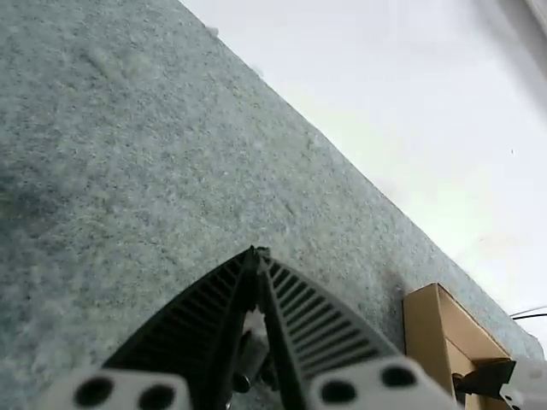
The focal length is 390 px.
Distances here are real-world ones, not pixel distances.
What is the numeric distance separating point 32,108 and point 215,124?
0.145 meters

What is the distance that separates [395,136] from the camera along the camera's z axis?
47.8 centimetres

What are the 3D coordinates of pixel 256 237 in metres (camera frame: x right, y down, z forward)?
(-0.013, 0.024, 0.292)

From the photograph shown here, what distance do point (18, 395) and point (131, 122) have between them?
6.77 inches

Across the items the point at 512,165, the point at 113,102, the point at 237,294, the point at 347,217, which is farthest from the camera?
the point at 512,165

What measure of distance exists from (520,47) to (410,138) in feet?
0.468

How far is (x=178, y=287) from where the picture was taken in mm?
221

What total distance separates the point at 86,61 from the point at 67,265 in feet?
0.490

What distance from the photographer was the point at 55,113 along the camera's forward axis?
8.72 inches

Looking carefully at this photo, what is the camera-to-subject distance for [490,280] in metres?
0.631

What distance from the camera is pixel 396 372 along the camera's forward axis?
3.02 inches

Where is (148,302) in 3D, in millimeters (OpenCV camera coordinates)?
(-66, 51, 203)

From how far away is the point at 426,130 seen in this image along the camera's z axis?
1.538ft

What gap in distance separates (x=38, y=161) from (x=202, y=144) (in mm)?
125

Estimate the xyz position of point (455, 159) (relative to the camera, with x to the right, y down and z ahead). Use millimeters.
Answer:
(230, -58, 490)

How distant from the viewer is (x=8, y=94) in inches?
8.13

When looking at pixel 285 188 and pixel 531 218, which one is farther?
pixel 531 218

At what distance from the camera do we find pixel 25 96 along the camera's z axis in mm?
214

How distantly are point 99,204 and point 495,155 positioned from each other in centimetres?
46.2

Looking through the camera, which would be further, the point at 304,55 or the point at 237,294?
the point at 304,55

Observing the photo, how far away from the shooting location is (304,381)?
79mm

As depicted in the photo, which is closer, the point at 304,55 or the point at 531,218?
the point at 304,55

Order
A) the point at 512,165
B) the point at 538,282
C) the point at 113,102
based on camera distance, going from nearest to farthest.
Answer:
the point at 113,102, the point at 512,165, the point at 538,282
